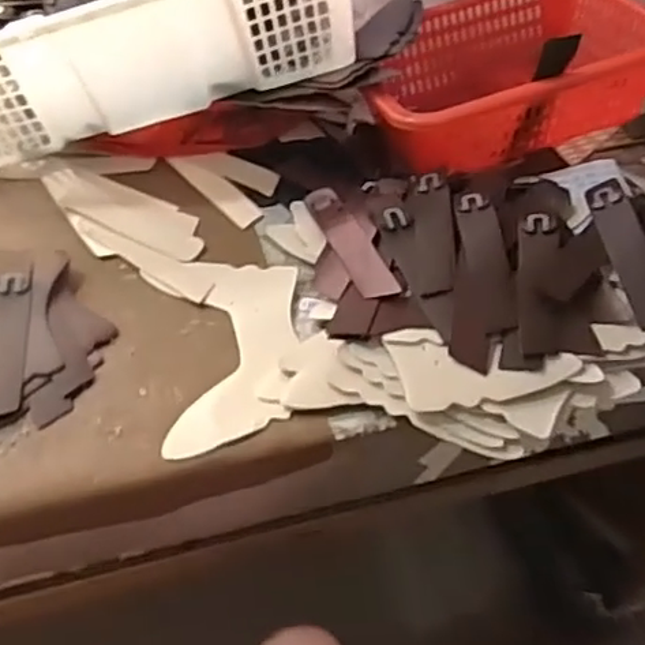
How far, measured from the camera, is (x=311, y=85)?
32.18 inches

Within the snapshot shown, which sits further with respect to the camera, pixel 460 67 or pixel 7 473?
pixel 460 67

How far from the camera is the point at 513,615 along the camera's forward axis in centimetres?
120.9

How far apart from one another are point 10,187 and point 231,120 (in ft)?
0.832

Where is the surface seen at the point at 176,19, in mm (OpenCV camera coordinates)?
(-138, -288, 716)

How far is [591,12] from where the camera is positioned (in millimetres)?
867

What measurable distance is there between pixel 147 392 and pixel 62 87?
13.08 inches

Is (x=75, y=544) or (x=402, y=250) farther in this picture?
(x=402, y=250)

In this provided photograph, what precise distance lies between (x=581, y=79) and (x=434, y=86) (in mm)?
211

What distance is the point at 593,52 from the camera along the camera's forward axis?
2.821ft

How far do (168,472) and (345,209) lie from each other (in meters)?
0.309

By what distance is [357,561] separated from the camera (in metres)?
1.286

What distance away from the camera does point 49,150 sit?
0.813 meters

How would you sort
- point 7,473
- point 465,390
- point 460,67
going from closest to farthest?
point 7,473 < point 465,390 < point 460,67

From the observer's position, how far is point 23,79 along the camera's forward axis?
0.722m

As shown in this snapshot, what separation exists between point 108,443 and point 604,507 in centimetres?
81.6

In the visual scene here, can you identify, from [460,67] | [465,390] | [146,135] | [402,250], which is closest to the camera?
[465,390]

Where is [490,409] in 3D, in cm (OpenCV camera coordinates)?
(12.2, 6.2, 61.6)

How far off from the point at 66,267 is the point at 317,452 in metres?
0.298

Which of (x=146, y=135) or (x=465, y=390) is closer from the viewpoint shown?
(x=465, y=390)

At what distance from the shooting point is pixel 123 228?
764mm

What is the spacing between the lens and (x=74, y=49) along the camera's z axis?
710mm

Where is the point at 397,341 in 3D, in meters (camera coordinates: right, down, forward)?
(0.058, 0.013, 0.645)
